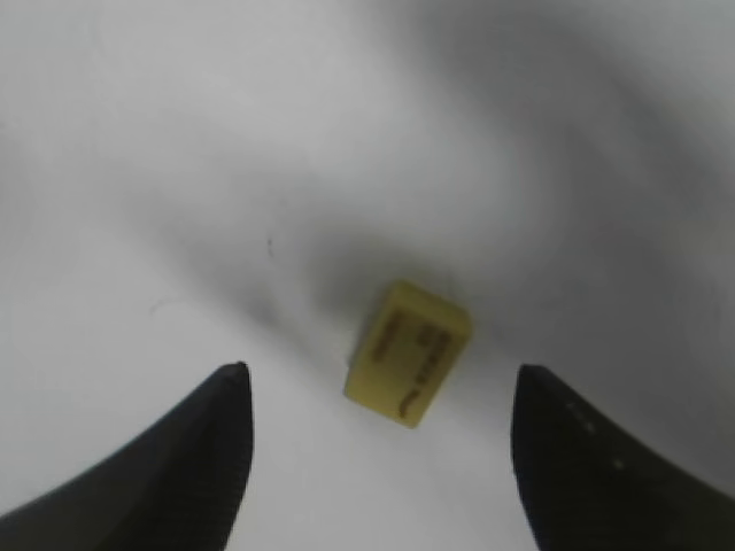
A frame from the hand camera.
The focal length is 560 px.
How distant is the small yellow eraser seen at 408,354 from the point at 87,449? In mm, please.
112 mm.
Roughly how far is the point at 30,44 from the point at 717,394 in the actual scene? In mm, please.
192 mm.
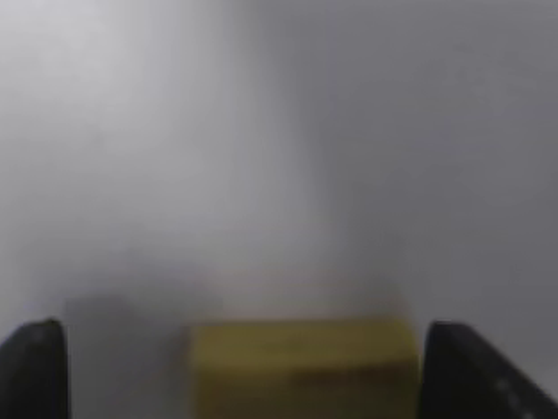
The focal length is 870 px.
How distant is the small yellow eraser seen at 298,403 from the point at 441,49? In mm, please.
53 mm.
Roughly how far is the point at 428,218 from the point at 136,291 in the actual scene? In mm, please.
44 mm.
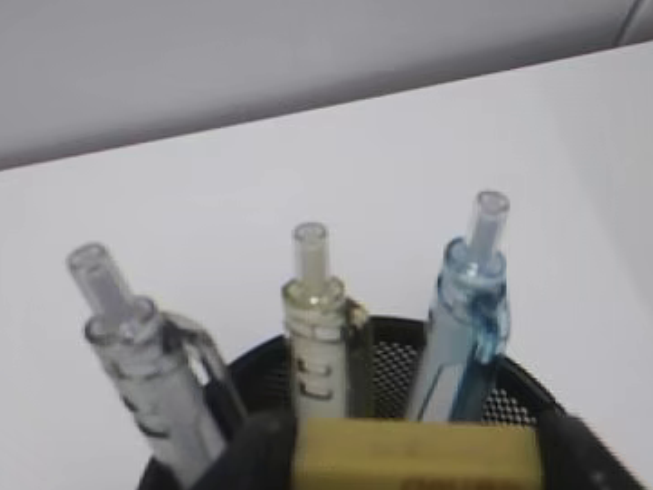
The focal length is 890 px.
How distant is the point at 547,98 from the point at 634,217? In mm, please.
58 mm.
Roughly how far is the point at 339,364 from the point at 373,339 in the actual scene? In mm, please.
13 mm.
